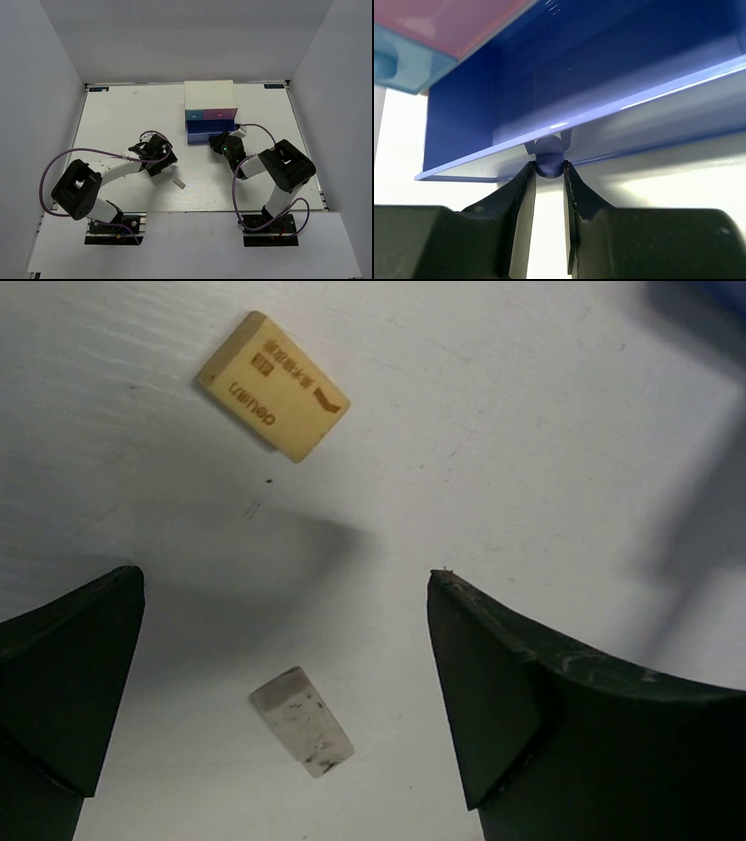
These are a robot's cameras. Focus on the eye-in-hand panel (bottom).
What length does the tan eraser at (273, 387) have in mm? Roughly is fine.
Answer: 34
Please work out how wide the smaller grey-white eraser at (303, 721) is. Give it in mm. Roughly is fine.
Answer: 22
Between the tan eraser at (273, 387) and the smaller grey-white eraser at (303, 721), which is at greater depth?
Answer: smaller grey-white eraser
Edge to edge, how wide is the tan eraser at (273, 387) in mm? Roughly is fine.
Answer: 22
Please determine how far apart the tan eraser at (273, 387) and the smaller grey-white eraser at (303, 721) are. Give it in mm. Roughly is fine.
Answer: 127
